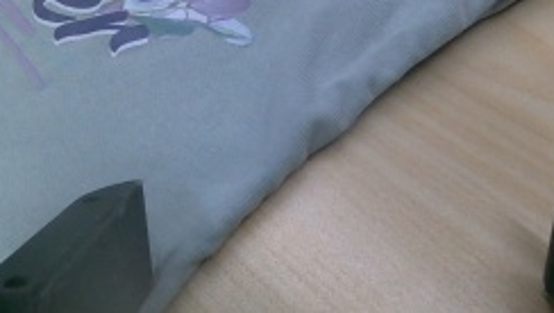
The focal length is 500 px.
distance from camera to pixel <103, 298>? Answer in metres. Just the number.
0.072
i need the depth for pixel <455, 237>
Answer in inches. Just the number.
4.1
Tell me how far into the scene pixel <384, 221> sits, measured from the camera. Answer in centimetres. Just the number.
10.6
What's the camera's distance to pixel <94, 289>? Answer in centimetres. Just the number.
7.0
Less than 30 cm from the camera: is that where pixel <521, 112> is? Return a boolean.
True
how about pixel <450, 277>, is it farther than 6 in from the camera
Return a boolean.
False
